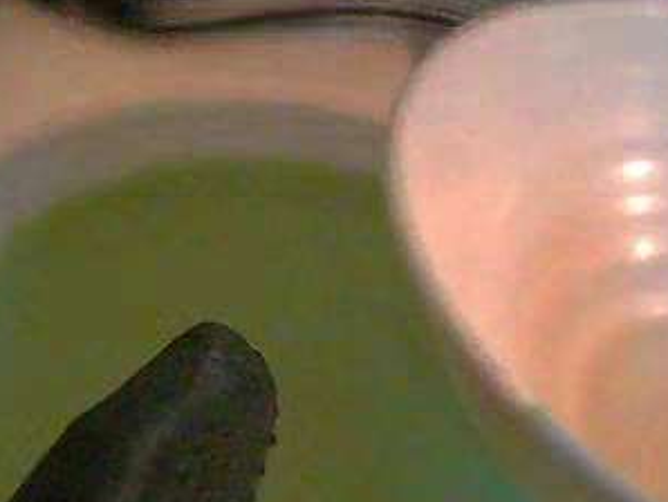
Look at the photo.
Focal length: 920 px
[request] depth from camera for the spot at <243, 433>
[reply] Roughly 0.093 m
[request] depth from camera for the spot at <189, 402>
[reply] Roughly 0.083 m
[request] depth from camera for the spot at <90, 422>
[reply] Roughly 0.080 m
